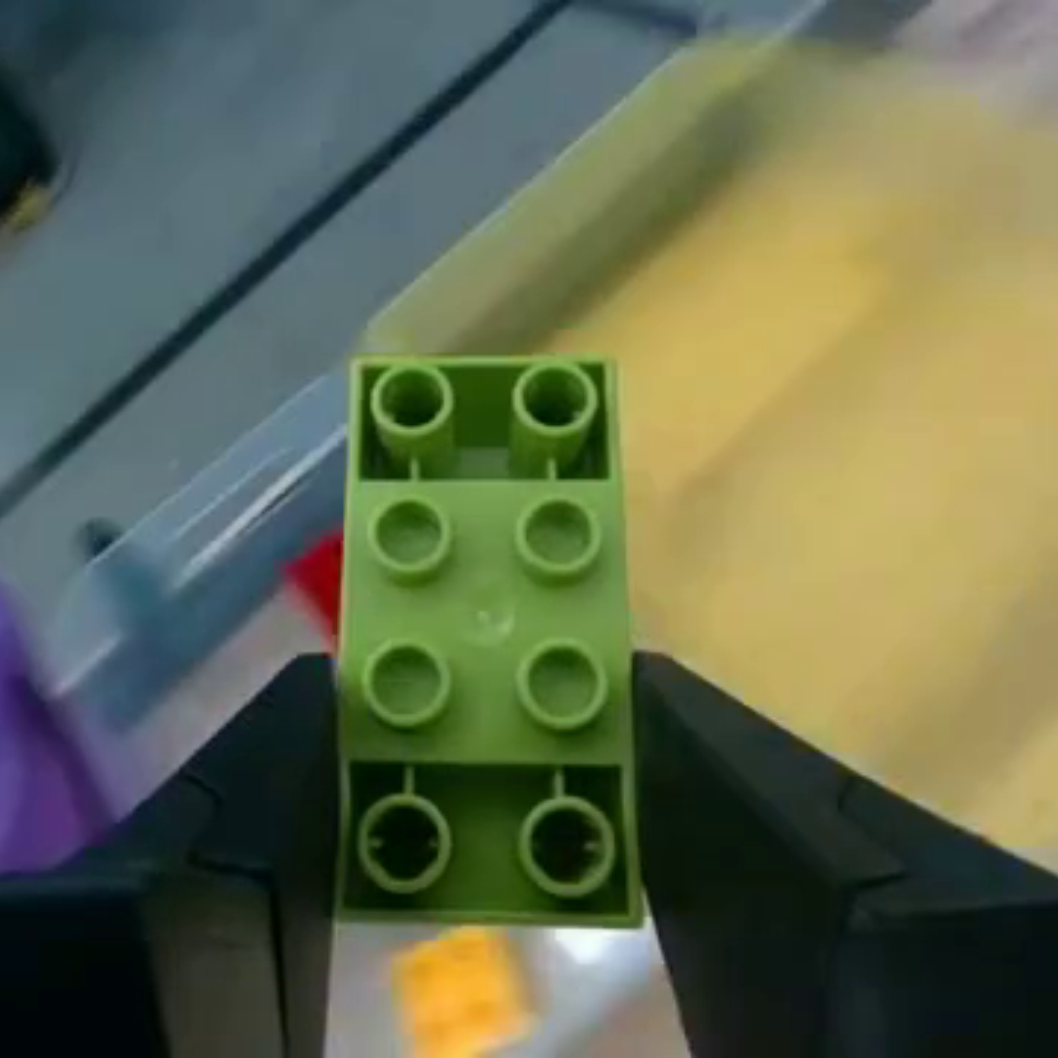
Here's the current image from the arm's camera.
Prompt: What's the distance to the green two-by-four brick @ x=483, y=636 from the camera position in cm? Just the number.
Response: 10.1

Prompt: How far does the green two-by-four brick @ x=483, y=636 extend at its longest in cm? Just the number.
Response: 6.1

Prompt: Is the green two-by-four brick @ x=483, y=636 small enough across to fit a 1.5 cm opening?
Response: no

